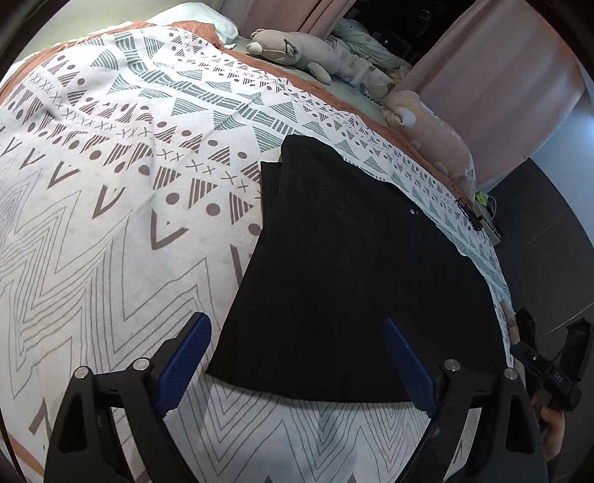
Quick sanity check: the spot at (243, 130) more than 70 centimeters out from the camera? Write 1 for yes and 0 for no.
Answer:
0
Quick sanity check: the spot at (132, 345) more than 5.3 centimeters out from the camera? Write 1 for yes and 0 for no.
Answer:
1
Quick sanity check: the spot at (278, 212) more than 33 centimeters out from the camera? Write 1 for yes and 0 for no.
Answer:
0
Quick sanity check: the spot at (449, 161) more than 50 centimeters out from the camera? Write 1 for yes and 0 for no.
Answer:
1
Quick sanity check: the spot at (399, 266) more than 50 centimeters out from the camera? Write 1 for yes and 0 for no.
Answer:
0
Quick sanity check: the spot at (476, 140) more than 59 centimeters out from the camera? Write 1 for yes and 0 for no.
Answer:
1
